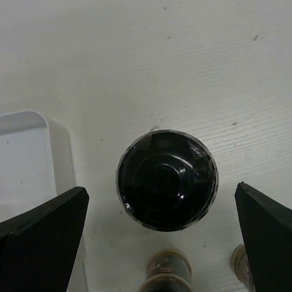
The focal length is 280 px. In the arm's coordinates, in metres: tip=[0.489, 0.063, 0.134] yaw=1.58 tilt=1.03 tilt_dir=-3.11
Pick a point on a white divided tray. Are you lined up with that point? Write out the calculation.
White divided tray: at (60, 136)
Where the gripper would land if lowered straight down: (160, 192)
Gap right in the image ≈ -0.098 m
Gap up in the image ≈ 0.053 m
Image right, in the arm's axes = (cos(yaw), sin(yaw)) = (cos(1.58), sin(1.58)) = (-0.009, 1.000)
Image up, in the arm's axes = (-sin(yaw), cos(yaw)) = (-1.000, -0.009)
Move = gap right × image right + gap up × image up = -0.098 × (-0.009, 1.000) + 0.053 × (-1.000, -0.009) = (-0.052, -0.098) m
New position = tip + move = (0.489, 0.063) + (-0.052, -0.098) = (0.437, -0.035) m
Distance to move = √((-0.052)² + (-0.098)²) = 0.111 m
Lined up (within 0.02 m)? 0.111 ≥ 0.02, so no
